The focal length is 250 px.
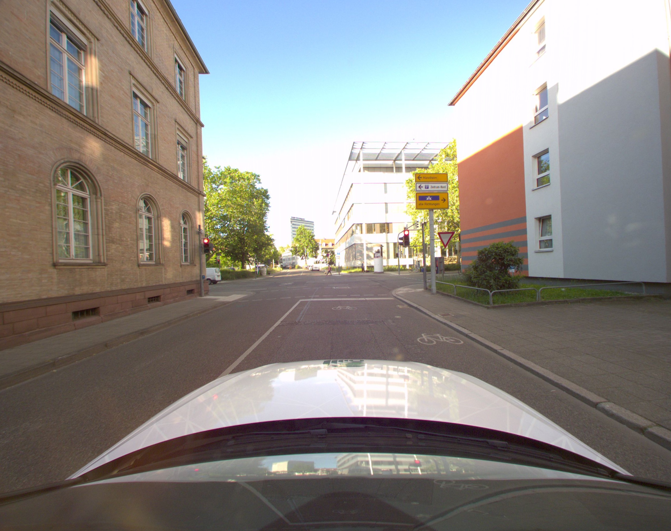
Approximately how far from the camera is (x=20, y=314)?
5503 mm

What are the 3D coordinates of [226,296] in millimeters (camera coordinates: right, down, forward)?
(-6538, 1841, 14446)

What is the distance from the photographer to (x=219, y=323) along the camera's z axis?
745 cm

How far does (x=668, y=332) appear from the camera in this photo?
445 cm

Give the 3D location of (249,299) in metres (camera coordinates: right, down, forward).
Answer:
(-4.72, 1.81, 13.15)

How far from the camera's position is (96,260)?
775 cm

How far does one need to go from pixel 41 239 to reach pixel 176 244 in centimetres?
606

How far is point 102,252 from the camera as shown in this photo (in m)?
7.83

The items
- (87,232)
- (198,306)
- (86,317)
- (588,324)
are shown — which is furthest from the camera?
(198,306)

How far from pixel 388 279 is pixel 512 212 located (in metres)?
11.7

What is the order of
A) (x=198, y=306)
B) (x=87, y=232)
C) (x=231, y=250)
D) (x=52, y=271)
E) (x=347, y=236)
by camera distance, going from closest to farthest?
(x=52, y=271), (x=87, y=232), (x=198, y=306), (x=231, y=250), (x=347, y=236)

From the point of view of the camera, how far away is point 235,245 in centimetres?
4643

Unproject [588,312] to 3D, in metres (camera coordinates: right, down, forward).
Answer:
(6.16, 1.19, 6.24)

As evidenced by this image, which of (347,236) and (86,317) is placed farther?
(347,236)

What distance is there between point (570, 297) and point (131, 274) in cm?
1463

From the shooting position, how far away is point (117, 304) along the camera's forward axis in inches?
325

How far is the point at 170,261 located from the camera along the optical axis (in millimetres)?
11596

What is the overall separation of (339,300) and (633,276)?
32.5 ft

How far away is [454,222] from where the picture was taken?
3502 centimetres

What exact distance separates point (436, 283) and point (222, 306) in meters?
10.7

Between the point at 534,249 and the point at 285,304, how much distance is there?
11.4 meters

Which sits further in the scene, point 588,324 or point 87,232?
point 87,232
